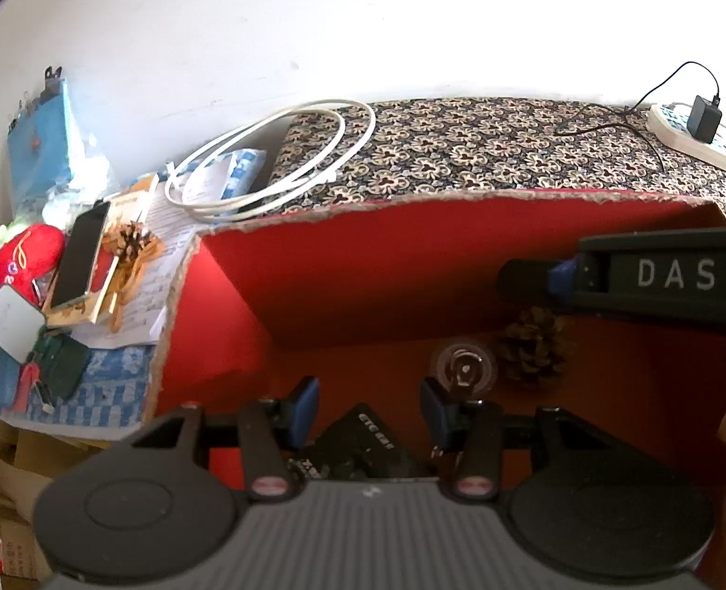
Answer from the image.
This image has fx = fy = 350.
Q: Using depth, how far is the spot at <195, 62> from the spot at <465, 317>, in centimetres?
A: 51.7
Q: From where this photo was taken, how far away is the phone at <82, 255>, in centimetres?
A: 34.2
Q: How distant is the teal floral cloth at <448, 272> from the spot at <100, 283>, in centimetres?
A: not in frame
Q: pine cone visible?
A: yes
Q: Tell me which of the spot at <383, 18> and the spot at <339, 93> sits nearer to the lens.
A: spot at <383, 18>
